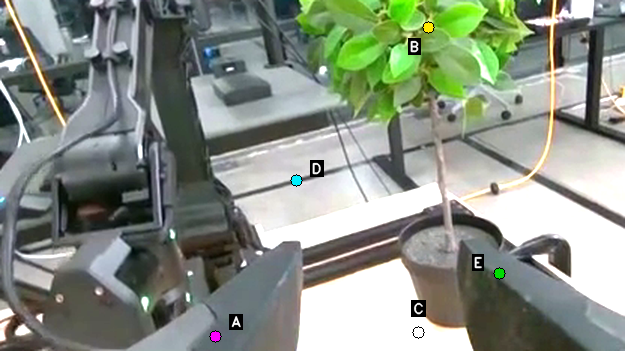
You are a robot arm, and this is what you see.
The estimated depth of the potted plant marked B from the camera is 38cm.
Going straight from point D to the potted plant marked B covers 282cm.
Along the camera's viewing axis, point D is 319cm out.
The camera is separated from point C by 58cm.
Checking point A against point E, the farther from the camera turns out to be point E.
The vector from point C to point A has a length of 56cm.
